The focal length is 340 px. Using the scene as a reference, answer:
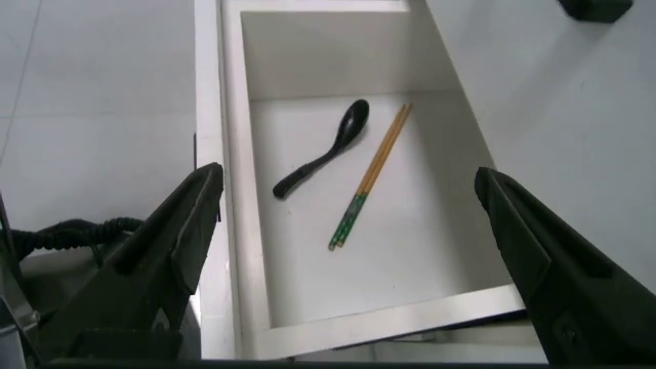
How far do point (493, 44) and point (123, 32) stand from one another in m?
1.081

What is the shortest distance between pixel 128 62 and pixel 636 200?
1.093m

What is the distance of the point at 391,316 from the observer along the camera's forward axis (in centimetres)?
22.6

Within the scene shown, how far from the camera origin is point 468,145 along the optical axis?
44.6 centimetres

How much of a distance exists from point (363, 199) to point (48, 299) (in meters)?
0.433

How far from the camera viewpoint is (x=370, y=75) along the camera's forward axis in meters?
0.435

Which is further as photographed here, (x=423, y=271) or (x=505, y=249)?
(x=423, y=271)

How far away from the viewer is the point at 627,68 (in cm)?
14.7

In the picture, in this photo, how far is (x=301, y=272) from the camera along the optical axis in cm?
36.5

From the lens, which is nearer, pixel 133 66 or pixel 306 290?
pixel 306 290

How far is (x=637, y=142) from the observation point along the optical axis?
0.146 m

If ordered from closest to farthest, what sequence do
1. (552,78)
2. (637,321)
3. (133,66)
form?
(637,321), (552,78), (133,66)

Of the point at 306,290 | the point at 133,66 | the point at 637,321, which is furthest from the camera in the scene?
the point at 133,66

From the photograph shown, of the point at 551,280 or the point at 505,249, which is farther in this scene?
the point at 505,249

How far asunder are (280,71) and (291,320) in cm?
28.2

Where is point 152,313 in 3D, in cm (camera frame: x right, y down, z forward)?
(-3.7, 2.8, 7.3)

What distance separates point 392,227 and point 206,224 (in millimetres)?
314

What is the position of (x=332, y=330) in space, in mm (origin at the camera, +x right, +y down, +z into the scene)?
(5, 96, 219)

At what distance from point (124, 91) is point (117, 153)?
189 mm

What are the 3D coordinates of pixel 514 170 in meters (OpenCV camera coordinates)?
(0.121, -0.008, 0.215)

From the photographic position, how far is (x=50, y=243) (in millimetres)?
463

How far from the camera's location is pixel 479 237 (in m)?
0.391

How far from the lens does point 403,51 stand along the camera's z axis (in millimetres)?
407
